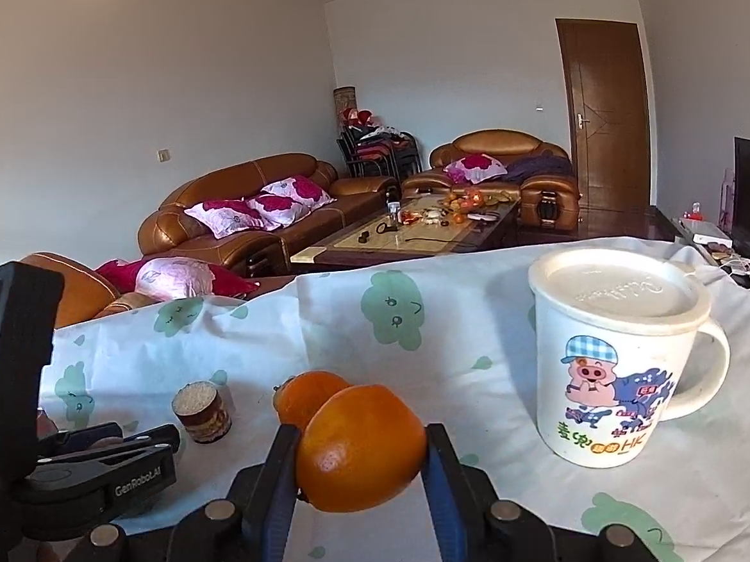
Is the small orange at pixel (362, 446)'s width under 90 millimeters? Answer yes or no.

Yes.

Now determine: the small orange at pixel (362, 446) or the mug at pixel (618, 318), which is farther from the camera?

The mug.

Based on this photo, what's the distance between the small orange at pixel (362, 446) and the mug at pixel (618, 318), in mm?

Roughly 113 millimeters.

